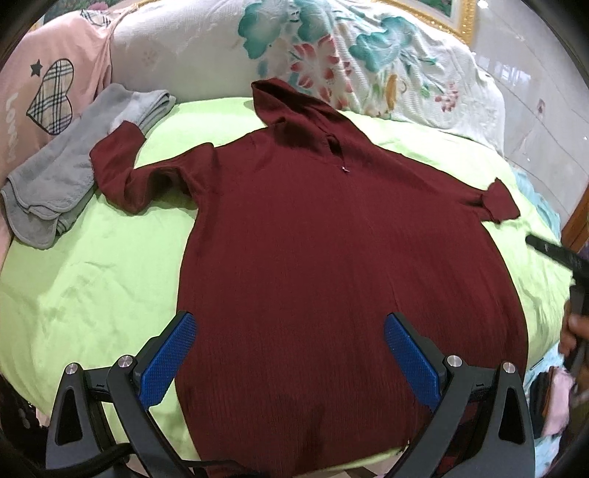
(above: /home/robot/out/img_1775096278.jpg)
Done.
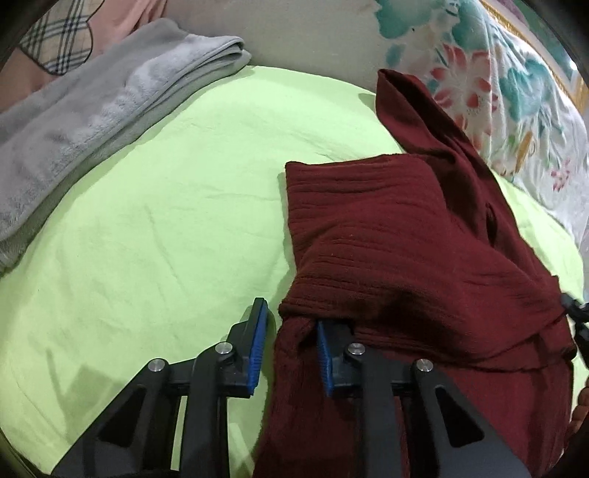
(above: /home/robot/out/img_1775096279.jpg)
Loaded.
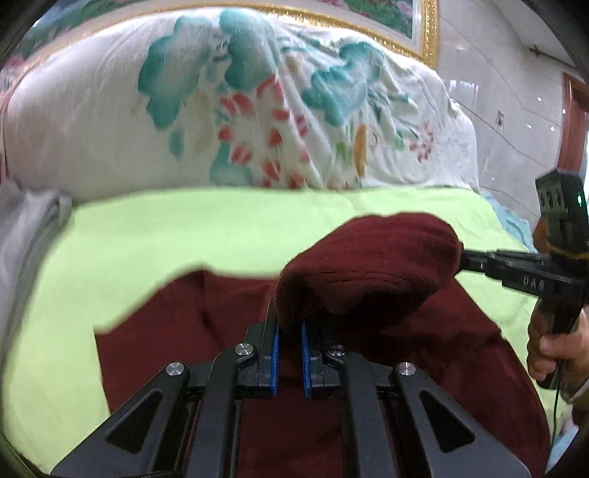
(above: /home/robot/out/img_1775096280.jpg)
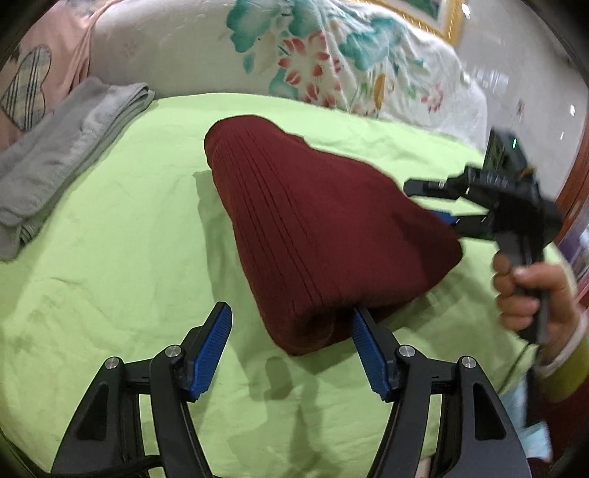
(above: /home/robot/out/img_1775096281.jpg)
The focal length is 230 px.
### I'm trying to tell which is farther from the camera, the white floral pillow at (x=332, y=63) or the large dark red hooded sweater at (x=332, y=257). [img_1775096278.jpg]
The white floral pillow

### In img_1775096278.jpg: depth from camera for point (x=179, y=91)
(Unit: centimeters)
48.5 cm

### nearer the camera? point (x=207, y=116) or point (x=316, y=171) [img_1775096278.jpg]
Point (x=316, y=171)

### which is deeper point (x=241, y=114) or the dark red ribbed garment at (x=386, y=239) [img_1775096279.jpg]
Point (x=241, y=114)

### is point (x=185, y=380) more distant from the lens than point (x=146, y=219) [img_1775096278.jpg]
No

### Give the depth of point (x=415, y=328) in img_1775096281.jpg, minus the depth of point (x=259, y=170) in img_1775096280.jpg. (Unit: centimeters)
-20.1 cm

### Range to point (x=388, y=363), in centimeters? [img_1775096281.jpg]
6.8 cm

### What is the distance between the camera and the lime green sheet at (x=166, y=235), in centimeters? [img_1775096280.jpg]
29.8 cm

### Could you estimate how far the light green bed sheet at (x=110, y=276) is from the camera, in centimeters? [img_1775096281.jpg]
17.0 cm

